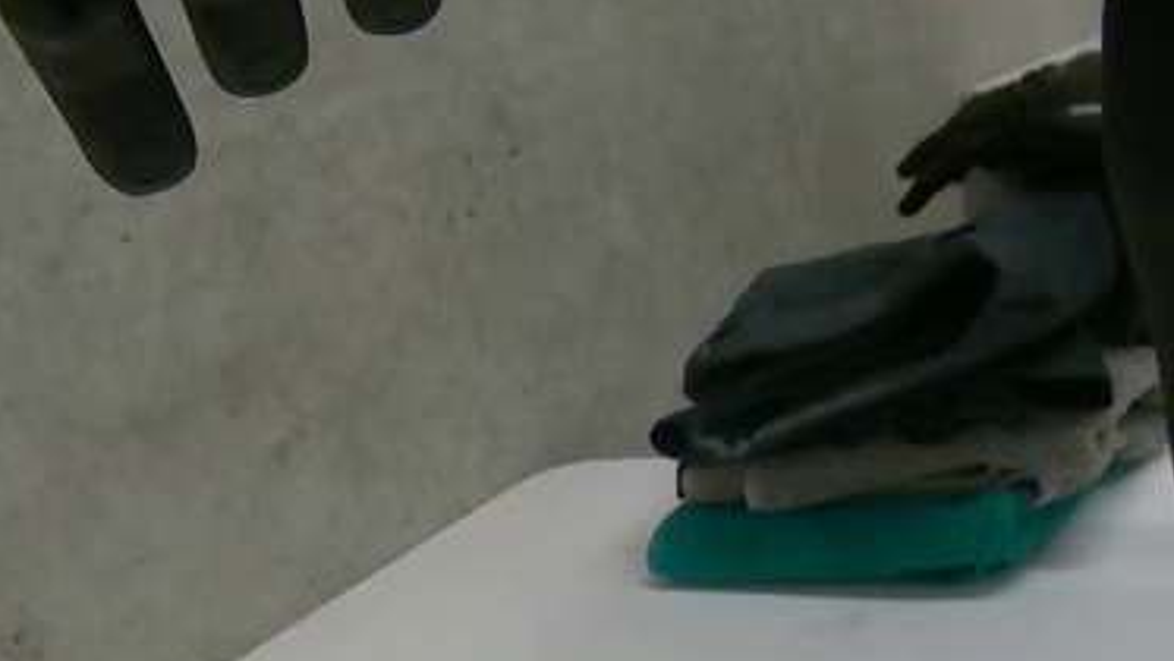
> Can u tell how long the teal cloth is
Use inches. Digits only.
8.3
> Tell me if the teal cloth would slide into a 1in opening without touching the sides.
no
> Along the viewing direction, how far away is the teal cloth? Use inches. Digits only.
23.5
